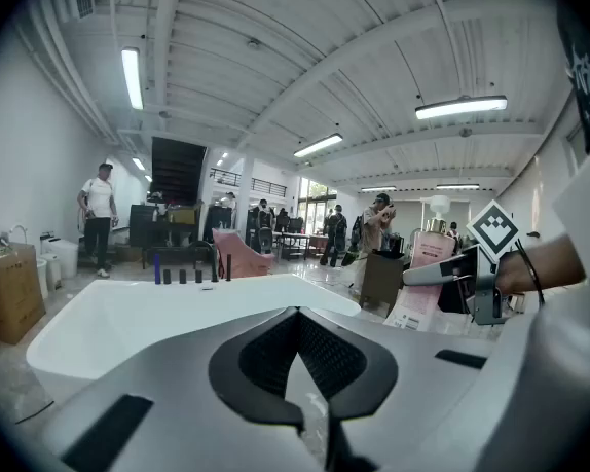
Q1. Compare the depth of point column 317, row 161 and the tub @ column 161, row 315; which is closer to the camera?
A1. the tub @ column 161, row 315

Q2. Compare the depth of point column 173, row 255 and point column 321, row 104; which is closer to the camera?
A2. point column 321, row 104

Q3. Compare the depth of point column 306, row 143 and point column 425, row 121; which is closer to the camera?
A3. point column 425, row 121

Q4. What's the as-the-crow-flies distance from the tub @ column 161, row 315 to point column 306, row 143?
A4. 3.72 metres

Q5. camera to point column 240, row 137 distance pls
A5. 3.06 metres

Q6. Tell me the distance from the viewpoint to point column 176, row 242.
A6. 2.92 metres

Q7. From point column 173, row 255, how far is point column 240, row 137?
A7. 2.98 metres

